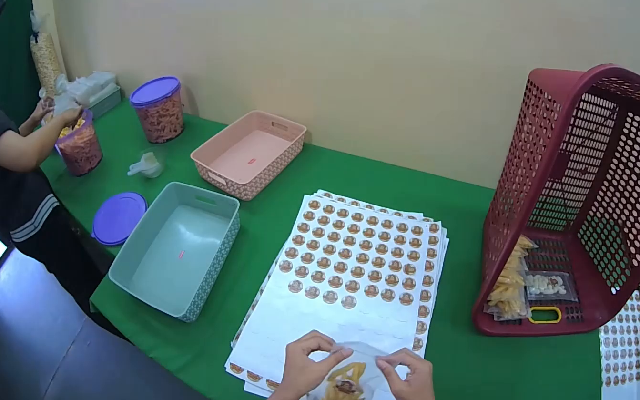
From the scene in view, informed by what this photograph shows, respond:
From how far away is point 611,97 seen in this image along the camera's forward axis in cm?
39.5

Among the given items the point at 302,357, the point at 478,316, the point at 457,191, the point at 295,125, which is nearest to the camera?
the point at 302,357

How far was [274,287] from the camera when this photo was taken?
609 mm

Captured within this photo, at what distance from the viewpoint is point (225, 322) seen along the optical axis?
1.798 ft

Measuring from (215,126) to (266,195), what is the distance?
1.512 ft

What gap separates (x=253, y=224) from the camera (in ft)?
2.37

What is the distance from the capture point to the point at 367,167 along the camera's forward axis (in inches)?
33.91

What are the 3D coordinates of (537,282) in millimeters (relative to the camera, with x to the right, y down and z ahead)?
(503, 220, 534)

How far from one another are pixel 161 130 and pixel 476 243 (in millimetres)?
1088

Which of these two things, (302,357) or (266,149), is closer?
(302,357)

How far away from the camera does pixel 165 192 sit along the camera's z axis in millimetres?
704

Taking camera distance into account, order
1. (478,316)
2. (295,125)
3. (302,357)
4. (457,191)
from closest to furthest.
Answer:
(302,357) < (478,316) < (457,191) < (295,125)

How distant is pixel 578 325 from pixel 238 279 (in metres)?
0.81

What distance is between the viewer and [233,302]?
1.912ft

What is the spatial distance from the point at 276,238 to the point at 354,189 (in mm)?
264

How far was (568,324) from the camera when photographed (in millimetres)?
459

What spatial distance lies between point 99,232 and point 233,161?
1.590ft

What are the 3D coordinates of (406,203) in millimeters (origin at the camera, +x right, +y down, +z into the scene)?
(233, 13, 767)

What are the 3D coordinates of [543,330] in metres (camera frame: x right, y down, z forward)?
(0.483, 0.322, 0.470)

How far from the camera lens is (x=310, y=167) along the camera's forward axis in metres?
0.87

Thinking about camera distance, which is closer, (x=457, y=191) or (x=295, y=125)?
(x=457, y=191)

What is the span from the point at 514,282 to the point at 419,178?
409mm
